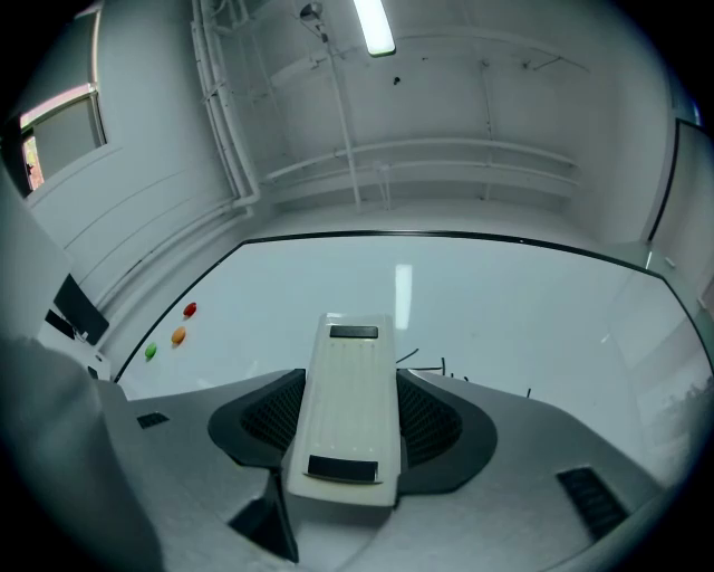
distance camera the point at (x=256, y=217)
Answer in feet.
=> 6.6
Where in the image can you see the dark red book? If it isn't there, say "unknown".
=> unknown
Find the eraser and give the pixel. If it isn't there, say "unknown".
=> (x=349, y=409)
